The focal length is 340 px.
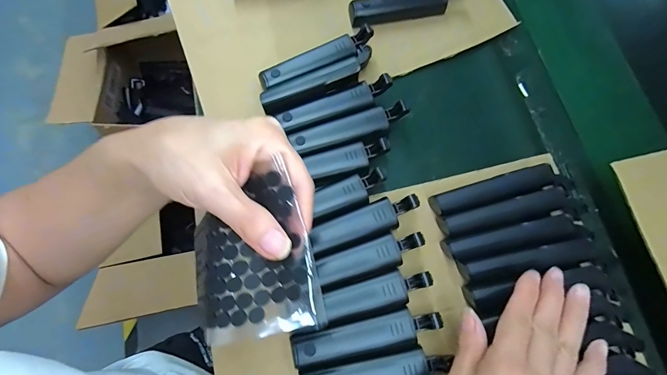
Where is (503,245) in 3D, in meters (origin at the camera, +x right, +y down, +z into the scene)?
(0.158, 0.054, 0.317)

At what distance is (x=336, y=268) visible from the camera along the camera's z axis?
331 mm

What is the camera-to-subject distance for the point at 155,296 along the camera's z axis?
0.636 m

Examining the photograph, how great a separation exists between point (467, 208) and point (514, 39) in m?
0.228

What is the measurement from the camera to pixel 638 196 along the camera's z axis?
321 mm

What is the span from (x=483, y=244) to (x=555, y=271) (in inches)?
2.44

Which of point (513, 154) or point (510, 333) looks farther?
point (513, 154)

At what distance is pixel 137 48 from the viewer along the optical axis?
818 mm

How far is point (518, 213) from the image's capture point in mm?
324

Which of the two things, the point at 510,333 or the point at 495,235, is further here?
the point at 495,235

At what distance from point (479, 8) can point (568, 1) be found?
15.2cm

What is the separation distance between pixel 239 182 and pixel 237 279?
0.199 feet

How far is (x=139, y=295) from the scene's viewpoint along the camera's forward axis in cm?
64.5

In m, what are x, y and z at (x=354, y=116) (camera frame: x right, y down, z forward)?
(0.022, -0.077, 0.373)

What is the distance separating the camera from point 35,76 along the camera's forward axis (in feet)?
4.155

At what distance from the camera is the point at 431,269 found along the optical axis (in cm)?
33.9

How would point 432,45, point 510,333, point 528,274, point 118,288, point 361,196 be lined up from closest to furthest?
point 510,333
point 528,274
point 361,196
point 432,45
point 118,288

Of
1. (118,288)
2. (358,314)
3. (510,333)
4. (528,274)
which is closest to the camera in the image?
(510,333)

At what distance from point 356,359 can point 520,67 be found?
1.208 ft

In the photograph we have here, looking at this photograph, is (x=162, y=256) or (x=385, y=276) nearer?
(x=385, y=276)

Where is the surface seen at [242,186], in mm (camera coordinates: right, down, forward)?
(-58, 0, 214)

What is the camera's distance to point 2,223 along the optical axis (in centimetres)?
25.0

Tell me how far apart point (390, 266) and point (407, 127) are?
0.159 metres
